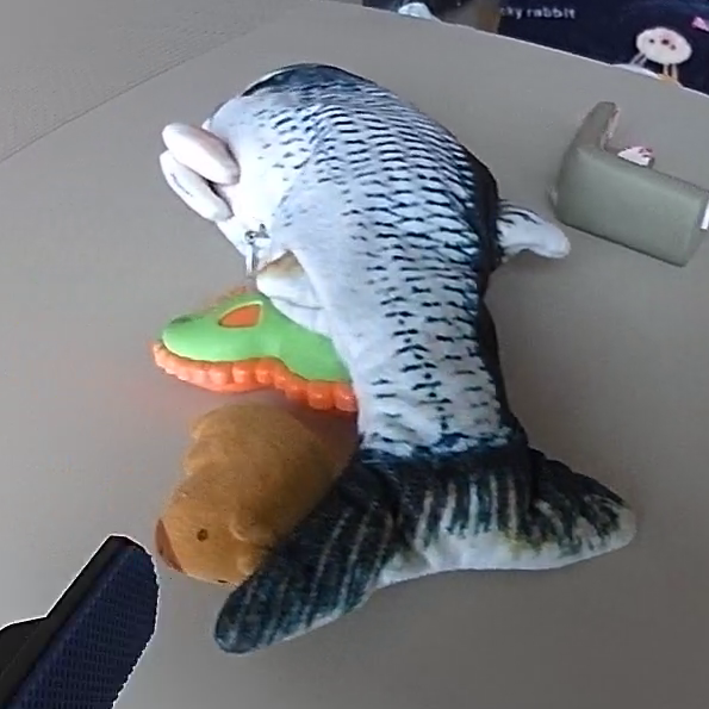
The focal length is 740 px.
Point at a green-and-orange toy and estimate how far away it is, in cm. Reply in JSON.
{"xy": [250, 343], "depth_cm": 19.0}
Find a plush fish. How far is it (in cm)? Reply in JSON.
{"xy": [387, 302], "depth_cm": 16.9}
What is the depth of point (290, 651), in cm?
15.3
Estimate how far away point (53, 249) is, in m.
0.251
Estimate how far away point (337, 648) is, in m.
0.155
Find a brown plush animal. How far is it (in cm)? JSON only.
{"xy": [232, 498], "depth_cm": 14.4}
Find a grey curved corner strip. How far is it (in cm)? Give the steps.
Position in the image: (634, 197)
Edges: (564, 150), (707, 232)
Apparent size = √((707 − 564)² + (232 − 150)²) = 165 px
Real size ≈ 5.9 cm
Distance from the camera = focal length × real size / apparent size = 740 × 5.9 / 165 = 26.5 cm
